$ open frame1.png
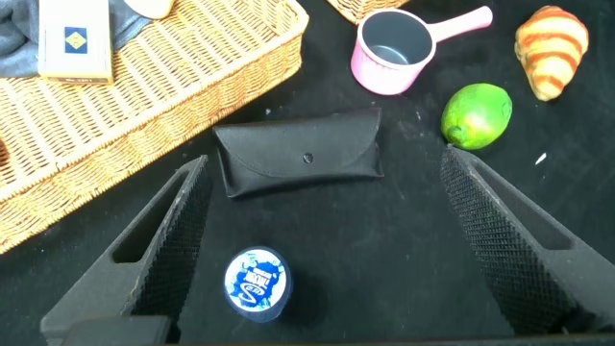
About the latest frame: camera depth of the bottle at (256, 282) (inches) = 8.2
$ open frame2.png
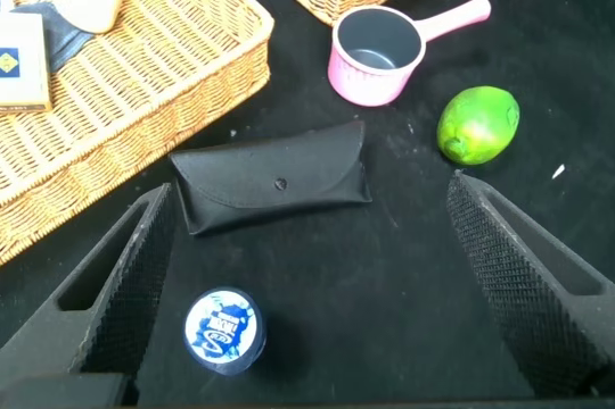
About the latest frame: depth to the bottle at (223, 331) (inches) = 8.3
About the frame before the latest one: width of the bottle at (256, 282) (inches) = 1.9
